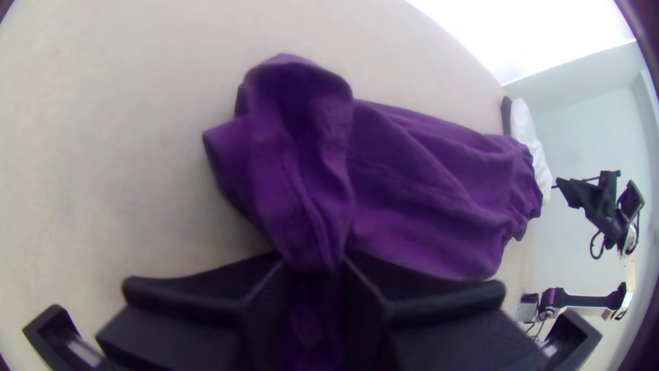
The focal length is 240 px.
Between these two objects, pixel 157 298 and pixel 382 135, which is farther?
pixel 382 135

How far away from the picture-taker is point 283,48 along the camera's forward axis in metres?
0.136

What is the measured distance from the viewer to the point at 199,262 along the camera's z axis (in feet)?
0.314

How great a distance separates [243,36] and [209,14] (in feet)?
0.101

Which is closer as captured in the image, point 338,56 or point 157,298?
point 157,298

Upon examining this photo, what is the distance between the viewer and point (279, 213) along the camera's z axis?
3.58 inches

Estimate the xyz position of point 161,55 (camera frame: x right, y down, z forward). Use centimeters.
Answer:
(-8.4, -7.5, 9.6)

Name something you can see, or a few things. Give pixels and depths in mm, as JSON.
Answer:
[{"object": "t-shirt", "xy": [425, 186], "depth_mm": 147}]

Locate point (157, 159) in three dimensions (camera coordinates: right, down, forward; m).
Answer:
(-0.072, -0.014, 0.092)

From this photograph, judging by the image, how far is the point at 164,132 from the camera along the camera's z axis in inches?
3.75

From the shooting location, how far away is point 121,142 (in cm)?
8.3

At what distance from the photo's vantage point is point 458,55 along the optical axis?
0.335 m

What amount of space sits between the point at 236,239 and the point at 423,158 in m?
0.124

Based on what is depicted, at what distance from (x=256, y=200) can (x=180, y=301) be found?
0.057 m

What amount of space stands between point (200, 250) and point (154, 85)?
0.087m

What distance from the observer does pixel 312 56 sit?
0.147 metres

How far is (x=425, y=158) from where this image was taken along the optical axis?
14.5 cm

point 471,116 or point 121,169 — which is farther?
point 471,116
